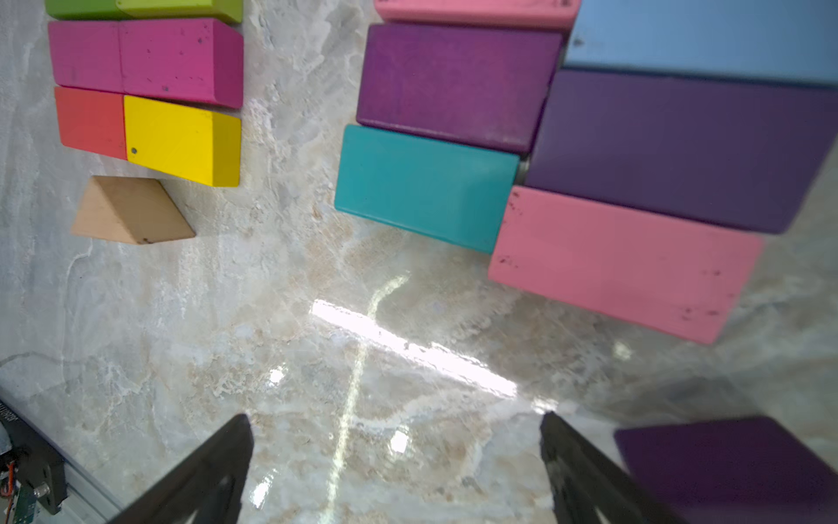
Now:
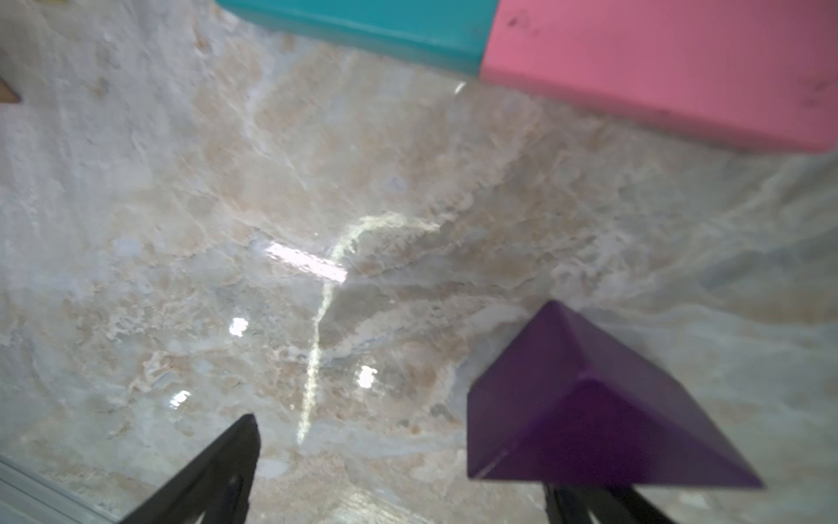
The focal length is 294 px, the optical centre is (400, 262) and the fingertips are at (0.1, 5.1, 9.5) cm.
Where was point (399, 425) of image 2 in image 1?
[435, 492]
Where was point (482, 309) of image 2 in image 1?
[501, 401]
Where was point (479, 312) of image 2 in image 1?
[498, 403]
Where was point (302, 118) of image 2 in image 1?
[375, 261]
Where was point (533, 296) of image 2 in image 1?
[539, 394]
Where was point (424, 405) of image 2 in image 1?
[457, 475]
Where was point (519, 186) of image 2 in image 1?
[522, 316]
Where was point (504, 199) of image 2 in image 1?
[513, 323]
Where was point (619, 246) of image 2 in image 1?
[599, 363]
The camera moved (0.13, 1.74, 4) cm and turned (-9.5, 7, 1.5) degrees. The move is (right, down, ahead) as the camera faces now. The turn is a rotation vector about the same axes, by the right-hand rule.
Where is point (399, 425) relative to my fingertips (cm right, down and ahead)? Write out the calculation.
Match in image 1: (435, 492)
Lens distortion: small
Without the rotation = (435, 492) rotated by (9.5, -7, -1.5) degrees = (402, 420)
Shift in y = 420 - 425 = -5 px, too small to triangulate
Depth ~ 11.5 cm
Right of the camera ~ -0.1 cm
Down from the camera ~ 6.0 cm
From the fingertips = (right, down, depth) - fingertips = (-0.1, 6.0, 11.5) - (0.1, 5.1, 9.5) = (-0.2, 0.9, 2.0) cm
If I closed now, would that point be between the fingertips? maybe
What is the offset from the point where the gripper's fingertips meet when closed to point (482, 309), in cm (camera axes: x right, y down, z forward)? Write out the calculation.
Match in image 1: (501, 401)
Lens distortion: small, but non-square pixels can throw off triangulation
Depth ~ 9.0 cm
Right of the camera = (x - centre x) * depth / focal length = (482 - 400) * 9.0 / 294 = 2.5 cm
Down from the camera = (y - centre y) * depth / focal length = (309 - 262) * 9.0 / 294 = 1.4 cm
From the fingertips = (right, down, depth) - fingertips = (2.5, 1.4, 9.0) - (0.1, 5.1, 9.5) = (2.4, -3.7, -0.5) cm
If I closed now, would that point be between the fingertips? no
